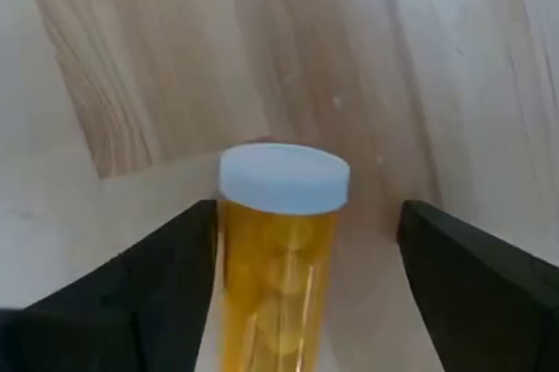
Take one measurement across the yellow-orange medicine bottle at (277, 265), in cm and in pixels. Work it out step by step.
Physical size ~ 2.4 cm
Endpoints: (225, 265), (328, 265)
Size in the image = 328 - 225 = 103 px
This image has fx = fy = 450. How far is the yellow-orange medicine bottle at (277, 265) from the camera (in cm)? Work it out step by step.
Depth = focal length * physical size / size in the image = 450 * 2.4 / 103 = 10.5 cm
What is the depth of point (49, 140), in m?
0.11
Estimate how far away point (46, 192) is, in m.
0.11
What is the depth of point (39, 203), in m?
0.11
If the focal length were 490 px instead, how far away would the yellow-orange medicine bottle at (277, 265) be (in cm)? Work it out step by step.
Depth = focal length * physical size / size in the image = 490 * 2.4 / 103 = 11.4 cm
